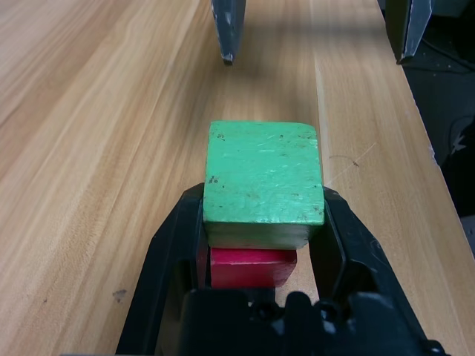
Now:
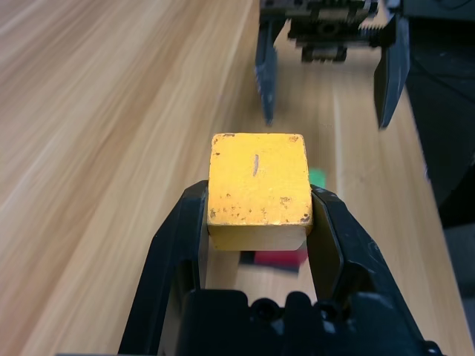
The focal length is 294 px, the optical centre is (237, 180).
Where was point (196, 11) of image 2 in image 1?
out of view
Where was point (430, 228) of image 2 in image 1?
[446, 225]
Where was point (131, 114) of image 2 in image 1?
[51, 82]
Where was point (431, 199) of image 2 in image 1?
[443, 188]
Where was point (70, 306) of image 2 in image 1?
out of view
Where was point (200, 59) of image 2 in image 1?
[150, 18]
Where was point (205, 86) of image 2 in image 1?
[154, 49]
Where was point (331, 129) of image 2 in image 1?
[314, 102]
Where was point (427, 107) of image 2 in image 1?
hidden
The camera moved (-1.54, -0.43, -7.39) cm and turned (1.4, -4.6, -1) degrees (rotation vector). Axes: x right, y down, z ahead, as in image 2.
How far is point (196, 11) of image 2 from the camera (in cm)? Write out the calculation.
In image 1: out of view, so can't triangulate
Depth by eye ≈ 49.0 cm
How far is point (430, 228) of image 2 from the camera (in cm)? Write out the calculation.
In image 1: (446, 225)
Lens distortion: small
With the camera's turn undone = (446, 225) rotated by (-1.4, 4.6, 1) degrees = (484, 240)
Disparity in x = 484 − 430 = 54 px
Pixels from centre = 484 − 237 = 247 px
Depth = (focal length × move right − pixels from centre × move ahead) / disparity = (294 × (-1.54) − 247 × (-7.39)) / 54 = (-452.76 − (-1825.33)) / 54 = 1372.57 / 54 = 25.4 cm
